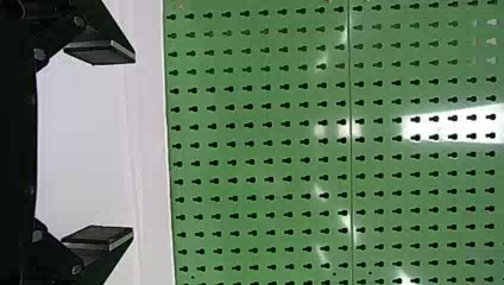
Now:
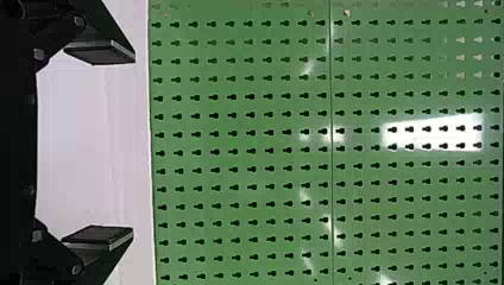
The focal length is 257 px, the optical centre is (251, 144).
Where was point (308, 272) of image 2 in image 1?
[326, 266]
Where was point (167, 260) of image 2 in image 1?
[184, 252]
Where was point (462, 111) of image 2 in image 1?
[493, 98]
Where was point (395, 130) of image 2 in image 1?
[418, 119]
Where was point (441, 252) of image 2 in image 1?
[468, 247]
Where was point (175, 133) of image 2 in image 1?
[191, 126]
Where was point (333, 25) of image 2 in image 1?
[352, 11]
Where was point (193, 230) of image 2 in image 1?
[209, 223]
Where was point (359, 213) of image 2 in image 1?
[380, 206]
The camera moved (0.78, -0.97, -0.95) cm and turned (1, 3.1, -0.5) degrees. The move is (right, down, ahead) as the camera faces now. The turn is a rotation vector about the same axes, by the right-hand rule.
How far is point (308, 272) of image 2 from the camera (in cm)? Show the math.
Match in image 1: (326, 266)
Lens distortion: small
With the camera's turn undone = (326, 266) rotated by (-1, -3.1, 0.5) degrees = (311, 270)
Shift in x = 311 - 308 = 3 px, too small to triangulate
Estimated depth ~ 74.7 cm
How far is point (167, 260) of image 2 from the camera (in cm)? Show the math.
Match in image 1: (184, 252)
Lens distortion: small
With the camera's turn undone = (184, 252) rotated by (-1, -3.1, 0.5) degrees = (167, 258)
Shift in y = 258 - 260 = -2 px, too small to triangulate
Estimated depth ~ 74.1 cm
